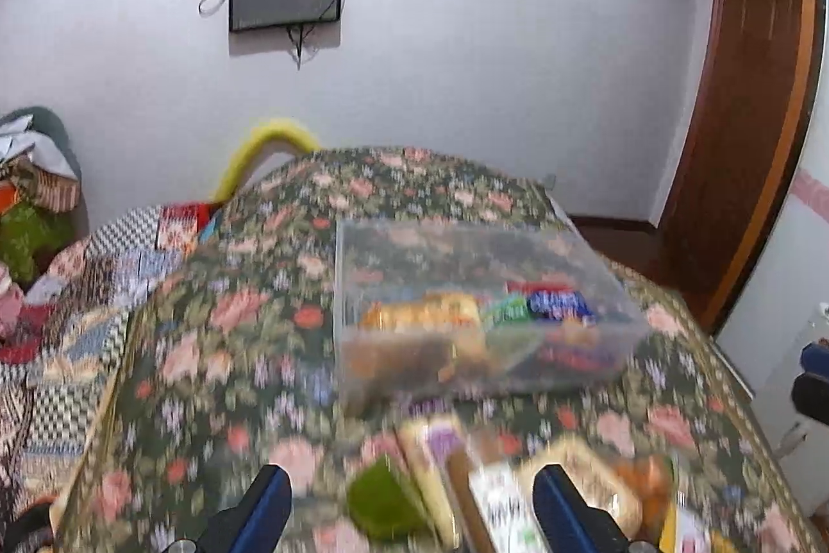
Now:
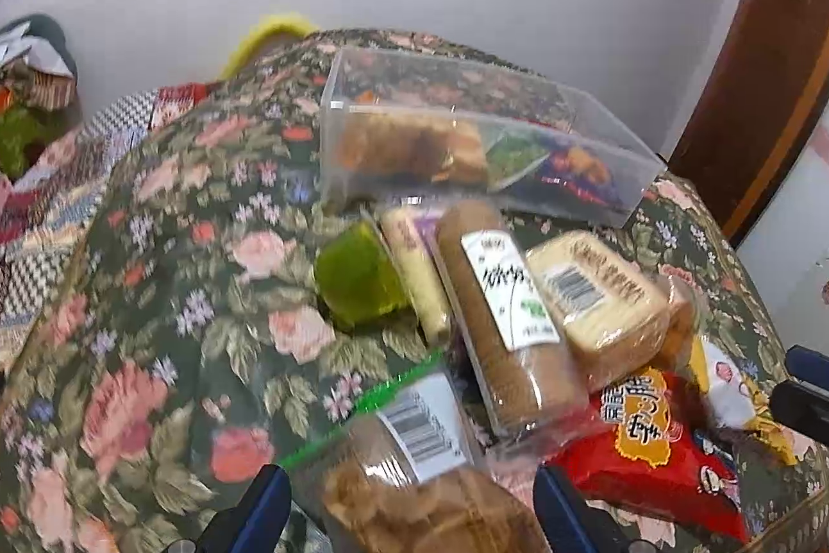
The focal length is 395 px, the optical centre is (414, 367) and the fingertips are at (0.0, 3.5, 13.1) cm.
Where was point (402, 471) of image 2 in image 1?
out of view
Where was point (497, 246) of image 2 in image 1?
[498, 483]
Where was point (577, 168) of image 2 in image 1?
[571, 339]
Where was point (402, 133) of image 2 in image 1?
[408, 344]
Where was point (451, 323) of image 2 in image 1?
[462, 541]
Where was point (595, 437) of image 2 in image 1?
out of view
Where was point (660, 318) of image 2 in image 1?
[633, 517]
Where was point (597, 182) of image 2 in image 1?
[590, 347]
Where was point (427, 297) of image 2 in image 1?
[442, 513]
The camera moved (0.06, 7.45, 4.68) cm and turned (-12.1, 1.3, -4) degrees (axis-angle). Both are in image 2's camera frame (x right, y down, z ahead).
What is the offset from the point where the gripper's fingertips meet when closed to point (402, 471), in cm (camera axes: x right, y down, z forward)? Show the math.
In image 1: out of view, so can't triangulate
Depth ≈ 11.3 cm
Right of the camera = (x - centre x) × depth / focal length = (402 - 414) × 11.3 / 395 = -0.3 cm
Down from the camera = (y - centre y) × depth / focal length = (471 - 367) × 11.3 / 395 = 3.0 cm
Offset = (right, down, depth) - fingertips = (-0.3, 3.0, 11.3) - (0.0, 3.5, 13.1) = (-0.3, -0.5, -1.8) cm
If I closed now, would that point be between the fingertips? yes
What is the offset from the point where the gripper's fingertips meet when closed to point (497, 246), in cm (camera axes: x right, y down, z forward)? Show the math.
In image 1: (498, 483)
Lens distortion: too large to triangulate
Depth ≈ 16.7 cm
Right of the camera ≈ 3.7 cm
Down from the camera ≈ -5.4 cm
Offset = (right, down, depth) - fingertips = (3.7, -5.4, 16.7) - (0.0, 3.5, 13.1) = (3.7, -8.9, 3.6) cm
If I closed now, would that point be between the fingertips? no
